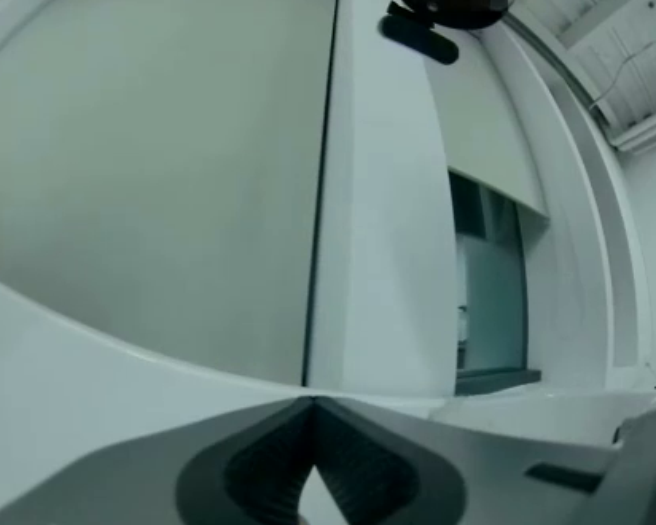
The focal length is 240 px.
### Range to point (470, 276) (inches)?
51.0

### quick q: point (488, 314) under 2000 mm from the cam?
Yes.

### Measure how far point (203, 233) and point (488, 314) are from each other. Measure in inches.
54.3

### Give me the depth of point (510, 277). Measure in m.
1.076

